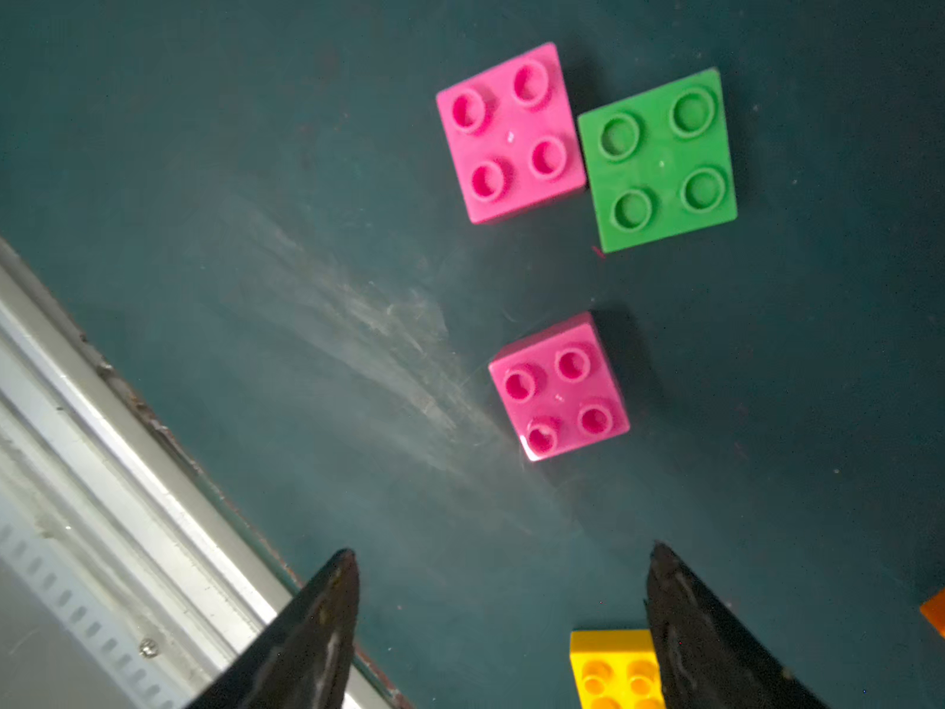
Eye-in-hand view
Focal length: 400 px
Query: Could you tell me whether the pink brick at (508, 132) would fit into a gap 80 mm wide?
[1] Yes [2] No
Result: 1
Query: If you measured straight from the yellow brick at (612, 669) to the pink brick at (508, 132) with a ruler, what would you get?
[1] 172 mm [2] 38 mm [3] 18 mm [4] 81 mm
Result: 1
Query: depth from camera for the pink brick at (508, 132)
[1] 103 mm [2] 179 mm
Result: 1
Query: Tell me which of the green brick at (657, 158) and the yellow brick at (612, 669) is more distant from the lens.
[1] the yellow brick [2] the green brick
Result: 1
